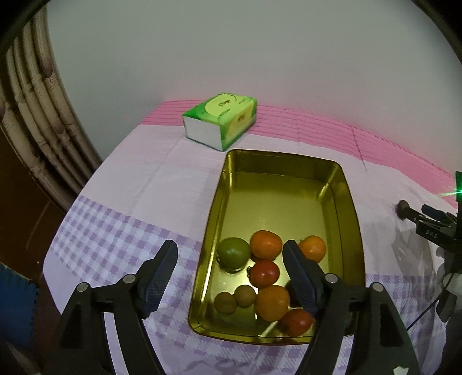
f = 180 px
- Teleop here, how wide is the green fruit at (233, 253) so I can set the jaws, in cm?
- 3.6 cm
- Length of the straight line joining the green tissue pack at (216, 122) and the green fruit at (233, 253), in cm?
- 21.2 cm
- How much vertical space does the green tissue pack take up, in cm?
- 6.4 cm
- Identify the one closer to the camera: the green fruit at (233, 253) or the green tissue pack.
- The green fruit
